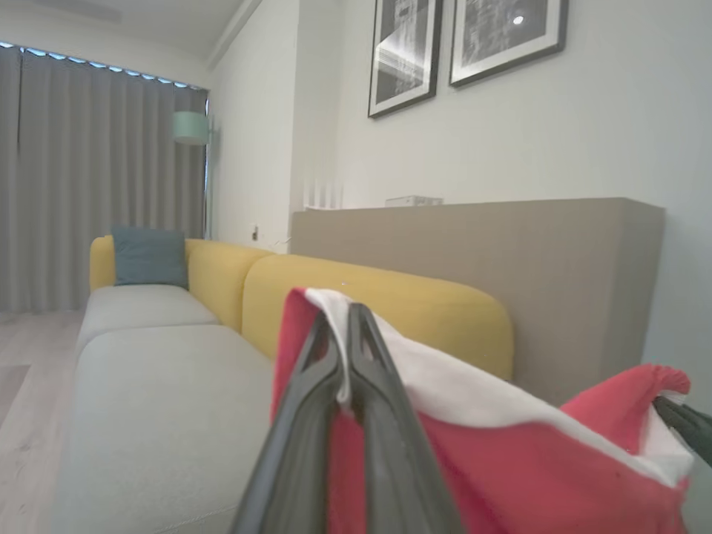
Prompt: Depth reading at the surface at (550, 88)? Use meters. Round it.
Response: Around 1.1 m

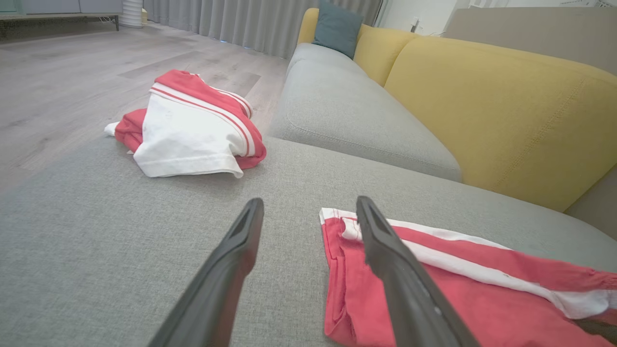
Prompt: Depth reading at the yellow backrest near (482, 111)? Use meters. Round it.
Response: Around 0.7 m

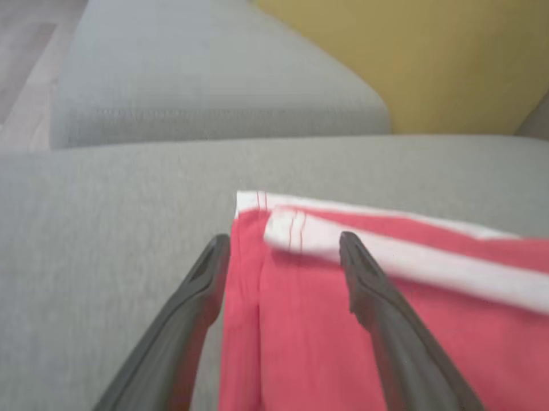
Prompt: Depth reading at the surface at (214, 340)? Use meters. Round it.
Response: Around 0.1 m

